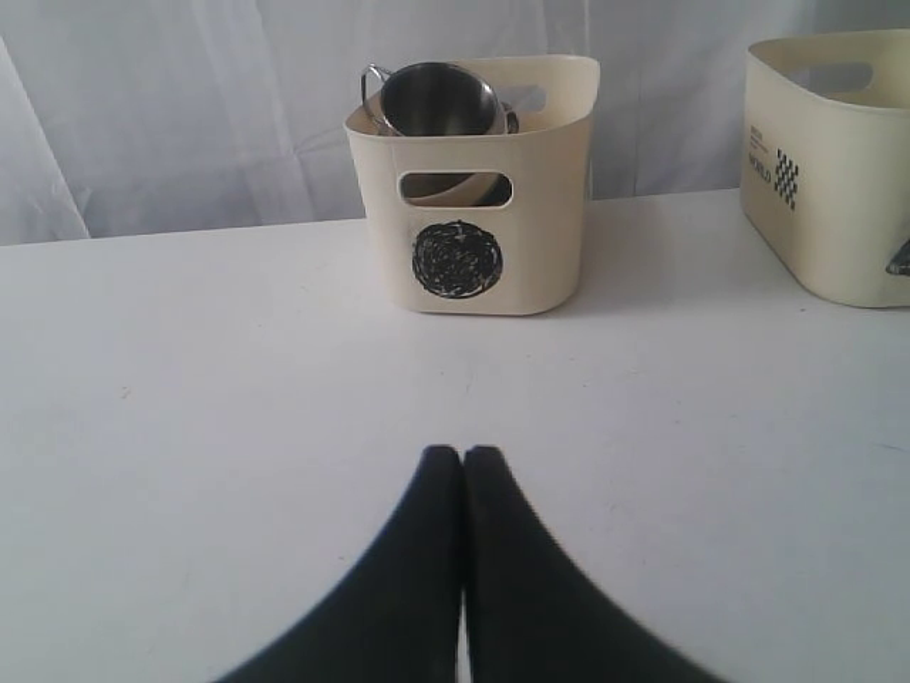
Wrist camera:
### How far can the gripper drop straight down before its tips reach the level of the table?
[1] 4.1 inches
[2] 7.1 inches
2

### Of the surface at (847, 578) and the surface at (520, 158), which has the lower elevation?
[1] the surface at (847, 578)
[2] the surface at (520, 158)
1

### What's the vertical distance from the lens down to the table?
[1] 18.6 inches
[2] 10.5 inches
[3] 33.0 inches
2

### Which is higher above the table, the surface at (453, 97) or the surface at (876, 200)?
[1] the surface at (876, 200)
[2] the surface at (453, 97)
2

